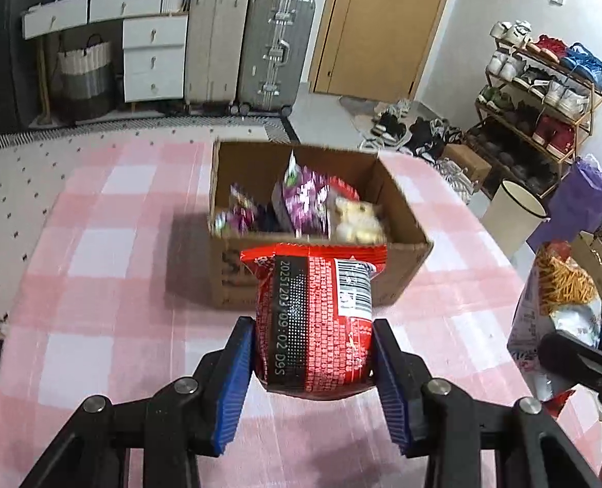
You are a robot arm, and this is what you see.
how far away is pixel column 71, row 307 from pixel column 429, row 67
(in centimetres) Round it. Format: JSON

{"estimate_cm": 277}

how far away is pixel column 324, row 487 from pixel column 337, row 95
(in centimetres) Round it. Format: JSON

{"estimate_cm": 243}

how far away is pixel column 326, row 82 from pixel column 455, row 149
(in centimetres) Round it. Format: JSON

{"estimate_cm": 115}

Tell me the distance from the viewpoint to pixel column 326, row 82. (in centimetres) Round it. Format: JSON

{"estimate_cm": 215}

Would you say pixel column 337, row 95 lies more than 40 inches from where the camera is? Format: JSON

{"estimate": true}

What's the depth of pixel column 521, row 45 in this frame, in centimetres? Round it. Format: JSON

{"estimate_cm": 111}

